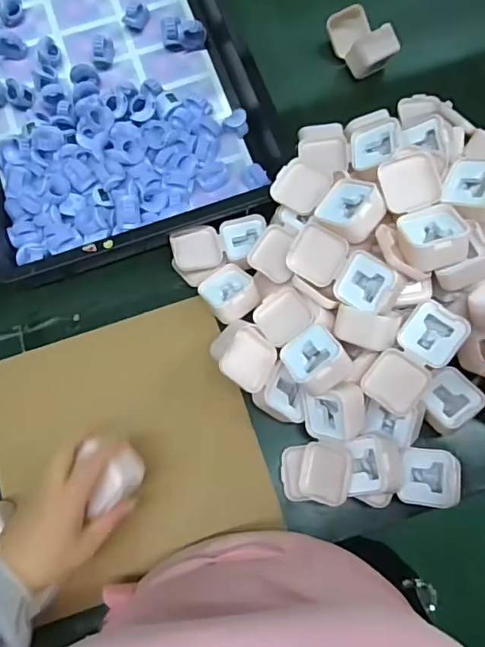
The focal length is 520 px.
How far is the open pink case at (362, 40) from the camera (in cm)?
67.9
